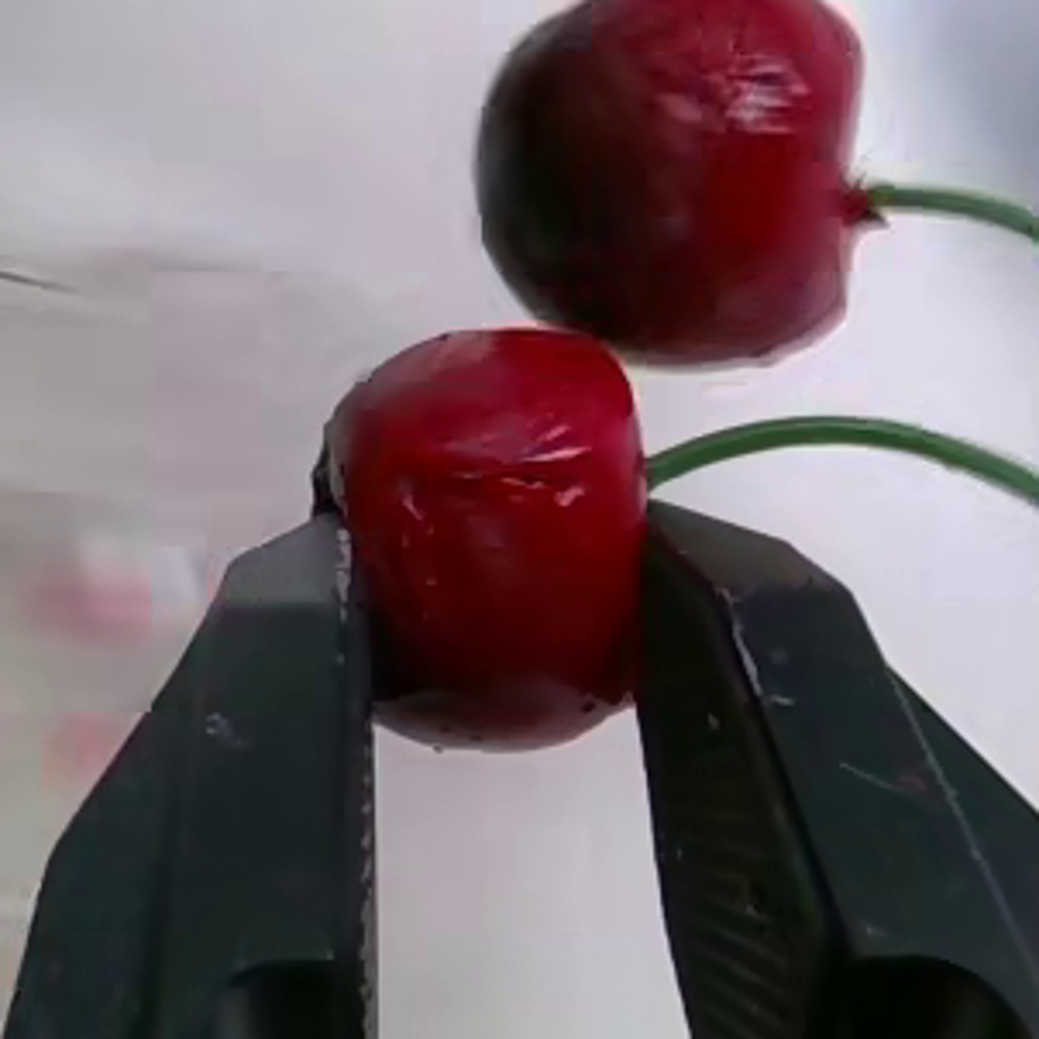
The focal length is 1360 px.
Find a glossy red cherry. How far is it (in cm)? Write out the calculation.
Pixel: (672, 211)
Edges: (478, 180), (849, 158)
Span in the image = √((849 - 478)² + (180 - 158)²) = 372 px
Physical span ≈ 2.6 cm
Distance from the camera = focal length · physical span / span in the image = 1360 · 2.6 / 372 = 9.5 cm
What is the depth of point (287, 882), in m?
0.061
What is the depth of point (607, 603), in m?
0.092
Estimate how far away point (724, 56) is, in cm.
9.0
